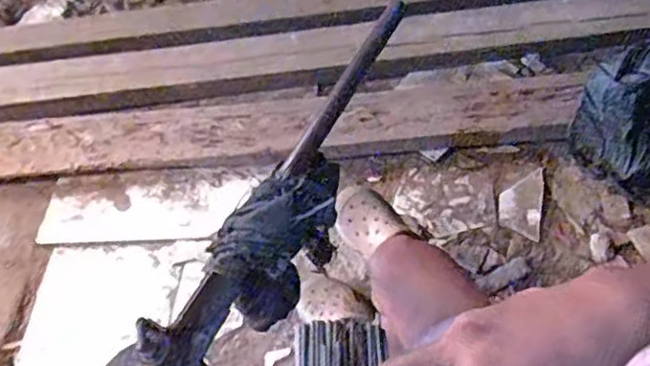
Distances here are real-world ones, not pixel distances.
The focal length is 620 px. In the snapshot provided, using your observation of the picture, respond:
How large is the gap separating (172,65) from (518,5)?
2.940 ft

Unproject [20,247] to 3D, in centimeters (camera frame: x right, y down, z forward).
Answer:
(-67.9, 14.4, 149.6)

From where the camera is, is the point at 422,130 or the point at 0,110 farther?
the point at 0,110

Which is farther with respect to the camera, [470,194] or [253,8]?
[253,8]

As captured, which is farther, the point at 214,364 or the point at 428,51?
the point at 428,51

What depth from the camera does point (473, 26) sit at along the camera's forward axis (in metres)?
1.53

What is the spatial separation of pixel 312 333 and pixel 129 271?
2.731 feet

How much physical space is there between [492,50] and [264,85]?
23.26 inches

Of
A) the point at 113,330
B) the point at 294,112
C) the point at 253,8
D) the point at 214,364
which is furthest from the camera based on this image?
the point at 253,8

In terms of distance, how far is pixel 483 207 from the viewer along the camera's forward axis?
53.75 inches

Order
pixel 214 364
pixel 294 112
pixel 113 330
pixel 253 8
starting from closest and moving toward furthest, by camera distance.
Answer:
1. pixel 214 364
2. pixel 113 330
3. pixel 294 112
4. pixel 253 8

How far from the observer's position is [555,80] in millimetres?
1404

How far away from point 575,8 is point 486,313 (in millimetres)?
1419

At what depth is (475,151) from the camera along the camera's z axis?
1438mm

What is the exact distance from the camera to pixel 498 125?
4.668ft

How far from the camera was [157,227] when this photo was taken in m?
1.47

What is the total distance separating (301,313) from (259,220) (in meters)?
0.78

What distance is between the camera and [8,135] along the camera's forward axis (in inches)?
63.33

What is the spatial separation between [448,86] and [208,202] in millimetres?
633

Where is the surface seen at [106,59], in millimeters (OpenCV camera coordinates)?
(-546, -314, 1636)

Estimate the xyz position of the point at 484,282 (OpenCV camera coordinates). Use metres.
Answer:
(0.341, 0.211, 1.287)

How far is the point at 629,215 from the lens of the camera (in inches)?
50.95

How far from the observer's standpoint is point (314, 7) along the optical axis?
183.4 centimetres
